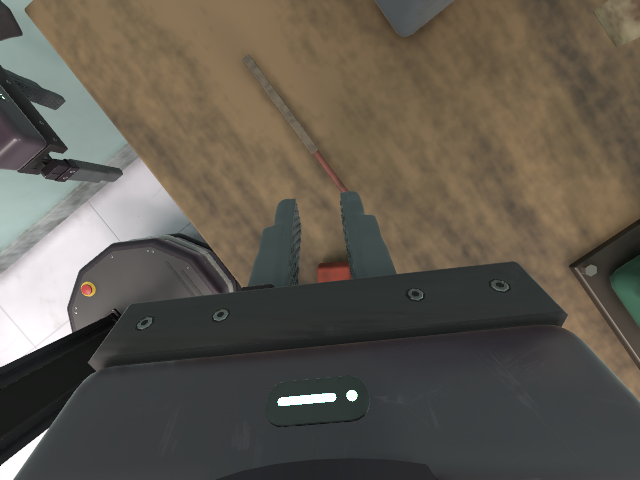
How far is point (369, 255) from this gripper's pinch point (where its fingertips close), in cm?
6.5

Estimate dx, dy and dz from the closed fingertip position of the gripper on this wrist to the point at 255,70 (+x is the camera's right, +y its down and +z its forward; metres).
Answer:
(-0.053, -0.122, 0.066)

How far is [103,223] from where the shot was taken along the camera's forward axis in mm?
1118

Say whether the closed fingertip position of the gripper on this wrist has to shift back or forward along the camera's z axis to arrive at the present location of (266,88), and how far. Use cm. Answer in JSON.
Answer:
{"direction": "forward", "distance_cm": 6.7}

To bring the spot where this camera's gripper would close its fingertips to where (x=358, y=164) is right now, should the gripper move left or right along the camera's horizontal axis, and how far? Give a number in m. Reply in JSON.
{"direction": "right", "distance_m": 0.033}

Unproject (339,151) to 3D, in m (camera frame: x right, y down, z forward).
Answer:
(0.017, -0.075, 0.237)

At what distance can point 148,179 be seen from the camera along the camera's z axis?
1091 millimetres

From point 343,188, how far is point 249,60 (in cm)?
12.9

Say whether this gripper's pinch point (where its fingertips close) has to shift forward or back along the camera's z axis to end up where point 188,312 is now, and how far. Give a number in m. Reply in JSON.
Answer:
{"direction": "back", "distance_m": 0.087}

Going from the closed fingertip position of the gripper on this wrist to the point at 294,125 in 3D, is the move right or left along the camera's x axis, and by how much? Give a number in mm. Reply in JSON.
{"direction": "left", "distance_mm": 21}

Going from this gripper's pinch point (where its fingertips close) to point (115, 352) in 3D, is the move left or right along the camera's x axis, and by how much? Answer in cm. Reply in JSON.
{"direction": "left", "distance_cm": 4.9}

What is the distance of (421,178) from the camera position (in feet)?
0.775

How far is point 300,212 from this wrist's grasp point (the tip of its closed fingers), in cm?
8.3

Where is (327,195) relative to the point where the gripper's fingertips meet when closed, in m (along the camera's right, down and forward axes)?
(0.007, -0.021, 0.078)

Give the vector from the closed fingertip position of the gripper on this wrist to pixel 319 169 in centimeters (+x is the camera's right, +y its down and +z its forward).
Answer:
(0.0, -4.3, 7.6)

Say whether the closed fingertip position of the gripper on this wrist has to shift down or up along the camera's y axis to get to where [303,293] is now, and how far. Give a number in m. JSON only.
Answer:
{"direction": "down", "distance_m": 0.032}

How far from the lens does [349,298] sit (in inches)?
2.84

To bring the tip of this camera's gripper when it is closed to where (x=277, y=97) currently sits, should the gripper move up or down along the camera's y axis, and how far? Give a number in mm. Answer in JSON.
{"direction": "up", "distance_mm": 100}
